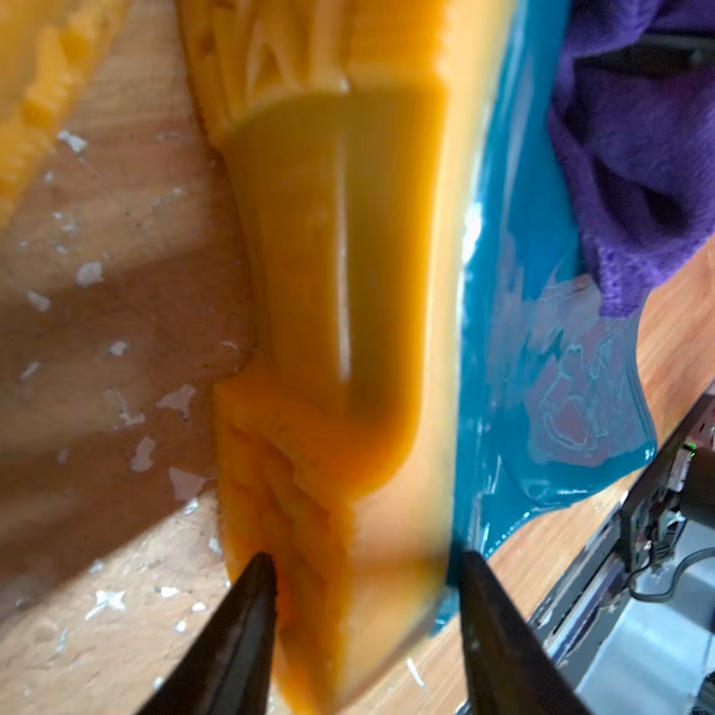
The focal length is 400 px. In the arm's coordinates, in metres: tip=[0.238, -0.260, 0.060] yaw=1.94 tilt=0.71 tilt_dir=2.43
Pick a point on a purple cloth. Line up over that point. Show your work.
Purple cloth: pixel (677, 159)
Where the gripper would land: (364, 572)
Error right in the image ≈ 0.085 m
Error up in the image ≈ 0.095 m
Image right, in the arm's axes = (cos(yaw), sin(yaw)) = (cos(1.94), sin(1.94)) = (-0.361, 0.933)
Image up, in the arm's axes = (-sin(yaw), cos(yaw)) = (-0.933, -0.361)
Move = error right * image right + error up * image up = 0.085 * (-0.361, 0.933) + 0.095 * (-0.933, -0.361) = (-0.119, 0.045) m
Goal = tip + move = (0.238, -0.260) + (-0.119, 0.045) = (0.119, -0.215) m
Length of the move = sqrt((-0.119)^2 + 0.045^2) = 0.127 m
Lined up before moving (within 0.02 m)? 0.127 >= 0.02, so no
